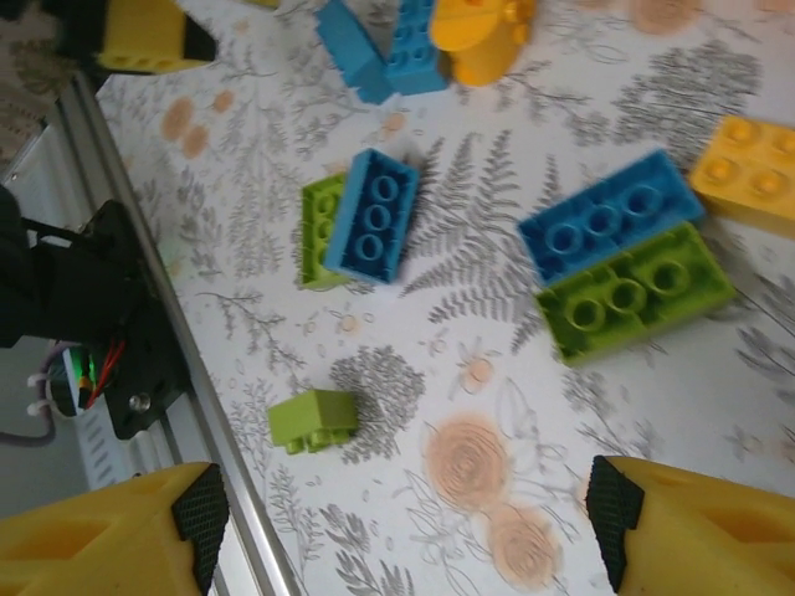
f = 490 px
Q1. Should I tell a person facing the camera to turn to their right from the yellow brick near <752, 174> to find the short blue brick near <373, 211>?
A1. yes

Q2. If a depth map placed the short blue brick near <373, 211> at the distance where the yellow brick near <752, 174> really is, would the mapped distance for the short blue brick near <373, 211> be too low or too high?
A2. too low

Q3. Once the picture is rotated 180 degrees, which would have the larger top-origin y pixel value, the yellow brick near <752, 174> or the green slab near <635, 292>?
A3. the yellow brick

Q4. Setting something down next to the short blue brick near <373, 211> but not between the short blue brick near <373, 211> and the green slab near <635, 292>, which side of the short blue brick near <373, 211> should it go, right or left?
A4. left

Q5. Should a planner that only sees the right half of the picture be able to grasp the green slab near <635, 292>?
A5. yes

